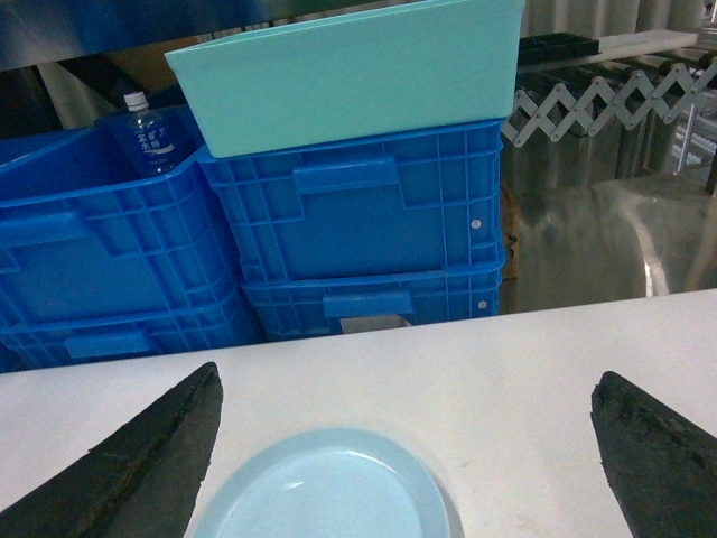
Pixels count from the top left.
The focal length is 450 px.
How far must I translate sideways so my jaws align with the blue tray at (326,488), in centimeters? left 4.3
